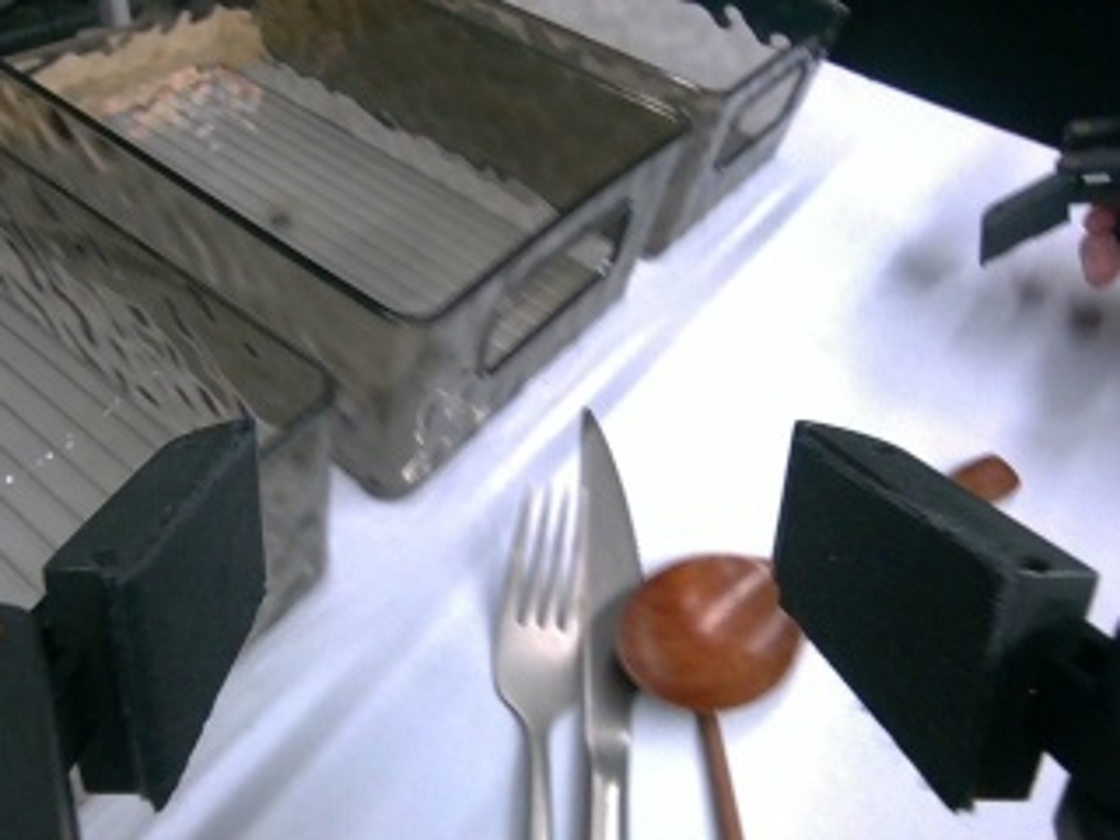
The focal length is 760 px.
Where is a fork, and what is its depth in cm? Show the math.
Position in the image: (540, 624)
Edge pixels: (498, 661), (574, 667)
Size in pixels = sqrt((574 - 498)^2 + (667 - 661)^2) = 76 px
True size: about 2.1 cm
Distance from the camera = focal length * true size / size in pixels = 760 * 2.1 / 76 = 21.0 cm
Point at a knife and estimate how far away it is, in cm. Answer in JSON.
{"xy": [610, 558], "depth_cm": 23.3}
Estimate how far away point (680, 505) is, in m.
0.251
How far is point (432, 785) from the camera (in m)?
0.186
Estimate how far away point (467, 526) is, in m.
0.235
